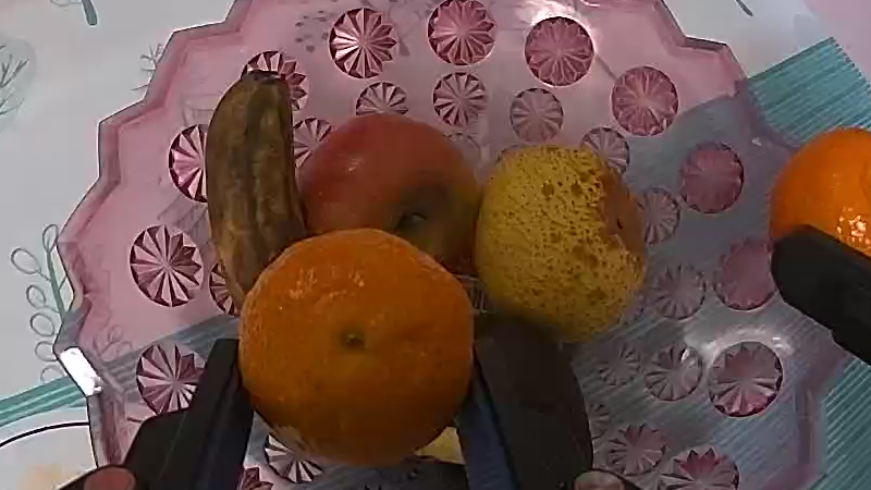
Input: If the red fruit at [380, 173] were picked up and set down right beside the small orange at [356, 330], would it have moved mostly toward the camera or away from the camera?
Output: toward the camera
Input: If the small orange at [356, 330] and the red fruit at [380, 173] were towed in a line straight toward the camera, would the small orange at [356, 330] be in front?
Output: yes
Input: In top-left-origin pixel coordinates, would checking whether the y of the red fruit at [380, 173] is below the y of the small orange at [356, 330] numerically return true?
Output: yes
